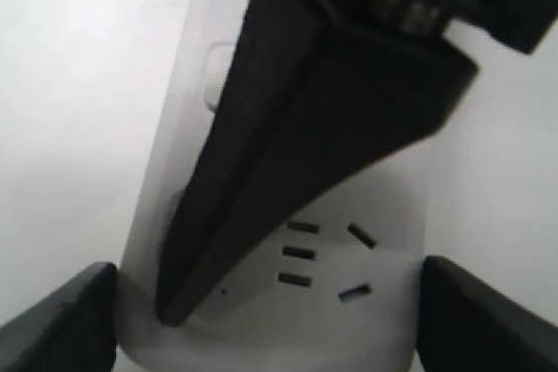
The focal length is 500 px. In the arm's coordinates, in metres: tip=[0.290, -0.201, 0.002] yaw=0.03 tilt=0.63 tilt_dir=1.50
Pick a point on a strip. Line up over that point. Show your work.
Strip: pixel (275, 338)
Where the gripper would land: (269, 315)
Offset right in the image: about 0.001 m
Offset up in the image: about -0.005 m
Image right, in the arm's axes = (cos(yaw), sin(yaw)) = (cos(0.03), sin(0.03)) = (1.000, 0.030)
Image up, in the arm's axes = (-sin(yaw), cos(yaw)) = (-0.030, 1.000)
Move = offset right * image right + offset up * image up = 0.001 * (1.000, 0.030) + (-0.005) * (-0.030, 1.000) = (0.001, -0.005) m
New position = tip + move = (0.290, -0.201) + (0.001, -0.005) = (0.291, -0.206) m
Length of the move = sqrt(0.001^2 + (-0.005)^2) = 0.005 m
Lined up to begin with (within 0.02 m)? 0.005 < 0.02, so yes
